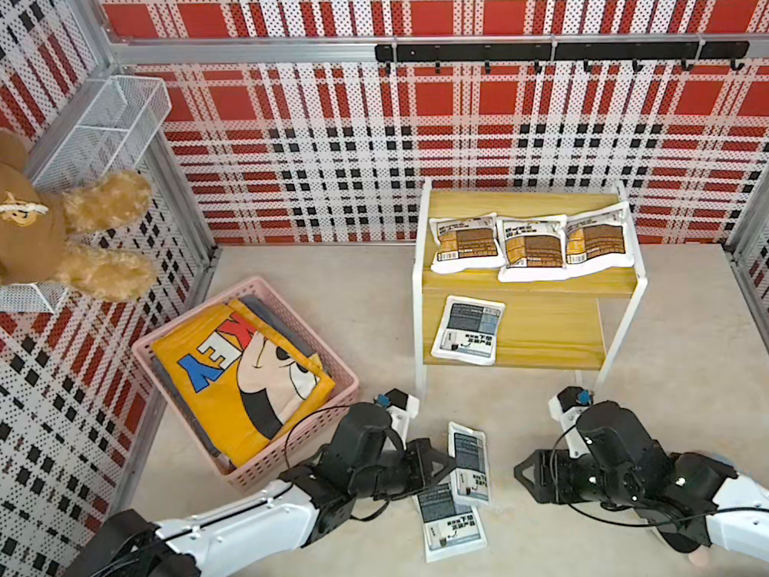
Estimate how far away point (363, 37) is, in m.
0.926
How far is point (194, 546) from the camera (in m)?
0.473
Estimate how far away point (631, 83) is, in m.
0.994
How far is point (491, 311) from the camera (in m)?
0.905
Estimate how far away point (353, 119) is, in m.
1.049
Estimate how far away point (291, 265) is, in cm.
125.0
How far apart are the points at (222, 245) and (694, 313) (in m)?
1.024
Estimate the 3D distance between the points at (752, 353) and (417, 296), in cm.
71.0
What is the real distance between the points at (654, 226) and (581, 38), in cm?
48.2
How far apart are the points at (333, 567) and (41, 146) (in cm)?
72.3
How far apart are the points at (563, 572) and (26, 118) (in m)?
0.979
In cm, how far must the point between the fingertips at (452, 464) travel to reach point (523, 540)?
15.0
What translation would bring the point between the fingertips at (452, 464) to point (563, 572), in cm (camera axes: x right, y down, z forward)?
16.1, 14.9, -2.5
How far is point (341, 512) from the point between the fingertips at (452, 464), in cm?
23.1
